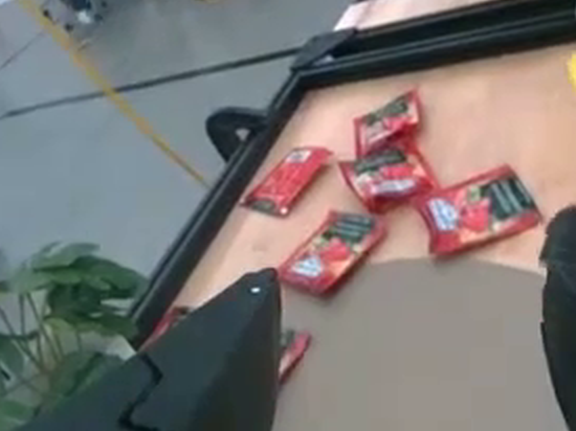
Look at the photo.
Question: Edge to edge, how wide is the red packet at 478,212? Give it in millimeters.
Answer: 70 mm.

